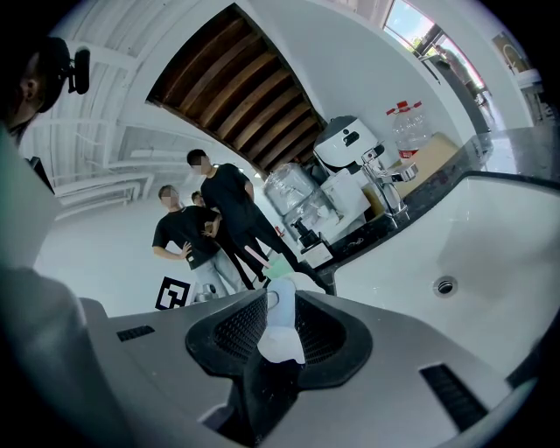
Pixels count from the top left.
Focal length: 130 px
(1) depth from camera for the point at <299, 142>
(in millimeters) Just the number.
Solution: 1996
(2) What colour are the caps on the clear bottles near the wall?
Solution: The bottle caps are red.
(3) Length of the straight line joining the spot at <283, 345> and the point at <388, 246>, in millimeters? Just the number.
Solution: 269
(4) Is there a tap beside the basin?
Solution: Yes, there is.
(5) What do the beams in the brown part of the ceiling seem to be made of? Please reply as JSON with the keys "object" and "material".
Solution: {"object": "ceiling beams", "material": "wood"}
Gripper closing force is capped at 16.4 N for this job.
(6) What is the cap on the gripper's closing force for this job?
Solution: The closing force is capped at 16.4 N.
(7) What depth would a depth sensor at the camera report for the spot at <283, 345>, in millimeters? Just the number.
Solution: 147
